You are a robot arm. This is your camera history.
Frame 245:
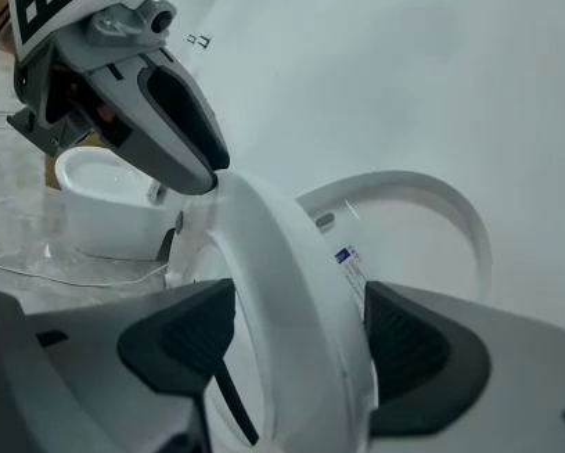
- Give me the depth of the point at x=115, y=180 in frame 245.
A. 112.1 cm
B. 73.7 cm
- B
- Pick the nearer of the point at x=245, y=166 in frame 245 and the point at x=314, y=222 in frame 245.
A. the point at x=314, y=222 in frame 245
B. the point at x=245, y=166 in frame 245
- A
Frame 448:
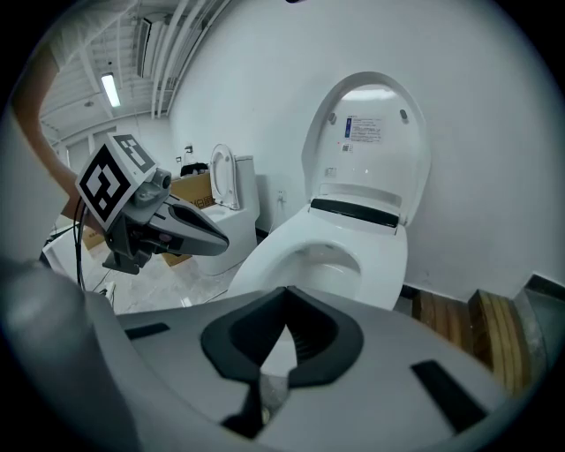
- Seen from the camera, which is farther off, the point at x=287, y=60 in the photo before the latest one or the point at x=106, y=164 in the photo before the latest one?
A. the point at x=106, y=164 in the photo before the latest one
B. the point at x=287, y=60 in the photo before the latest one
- A
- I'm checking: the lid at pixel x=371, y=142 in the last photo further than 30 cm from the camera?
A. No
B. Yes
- B
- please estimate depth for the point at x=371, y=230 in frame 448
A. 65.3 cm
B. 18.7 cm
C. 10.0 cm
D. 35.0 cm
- D
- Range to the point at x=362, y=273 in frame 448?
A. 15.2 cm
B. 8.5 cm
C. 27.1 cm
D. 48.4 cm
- C
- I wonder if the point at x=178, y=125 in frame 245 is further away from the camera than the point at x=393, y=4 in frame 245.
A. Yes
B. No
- B
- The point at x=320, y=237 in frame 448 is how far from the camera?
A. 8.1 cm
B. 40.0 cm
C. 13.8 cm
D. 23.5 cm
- B
